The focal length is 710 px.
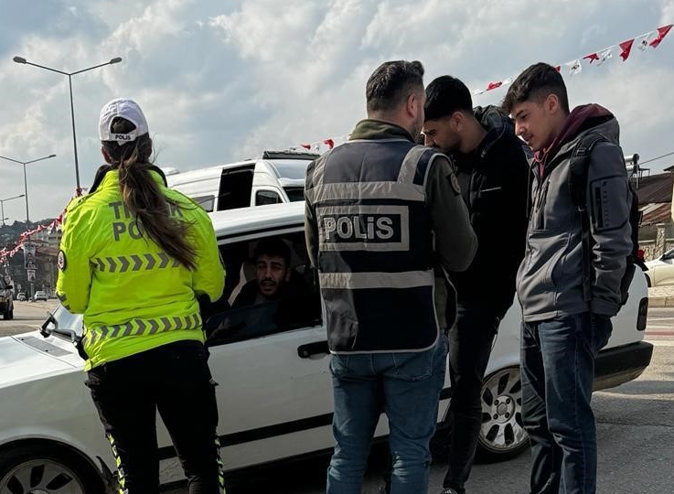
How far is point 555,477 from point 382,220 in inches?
65.3

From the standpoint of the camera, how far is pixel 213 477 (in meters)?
2.91

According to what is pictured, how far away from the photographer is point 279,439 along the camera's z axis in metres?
3.76

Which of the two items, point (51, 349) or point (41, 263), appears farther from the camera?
point (41, 263)

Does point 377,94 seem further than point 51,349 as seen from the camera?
No

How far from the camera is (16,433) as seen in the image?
3.19 meters

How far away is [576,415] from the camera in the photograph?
316 centimetres

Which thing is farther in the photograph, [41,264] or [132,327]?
[41,264]

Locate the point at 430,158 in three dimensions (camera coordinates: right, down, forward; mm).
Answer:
(344, -327, 2745)

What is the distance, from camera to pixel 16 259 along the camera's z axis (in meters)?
75.4

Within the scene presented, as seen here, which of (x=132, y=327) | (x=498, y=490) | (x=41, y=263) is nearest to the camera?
(x=132, y=327)

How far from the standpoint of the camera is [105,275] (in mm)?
2789

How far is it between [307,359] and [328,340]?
948mm

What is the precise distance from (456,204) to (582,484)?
1405 mm

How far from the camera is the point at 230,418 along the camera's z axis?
361cm

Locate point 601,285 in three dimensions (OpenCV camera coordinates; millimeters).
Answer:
(1073, 164, 3024)

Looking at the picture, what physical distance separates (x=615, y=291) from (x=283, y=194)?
5800mm

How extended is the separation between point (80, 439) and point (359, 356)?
5.01 ft

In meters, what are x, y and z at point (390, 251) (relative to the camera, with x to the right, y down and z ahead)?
(0.20, 0.02, 2.75)

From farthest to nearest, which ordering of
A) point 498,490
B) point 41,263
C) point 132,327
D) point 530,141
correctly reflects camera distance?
point 41,263 > point 498,490 > point 530,141 > point 132,327

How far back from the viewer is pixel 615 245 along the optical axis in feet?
9.80

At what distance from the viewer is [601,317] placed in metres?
3.17

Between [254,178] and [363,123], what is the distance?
6536 mm
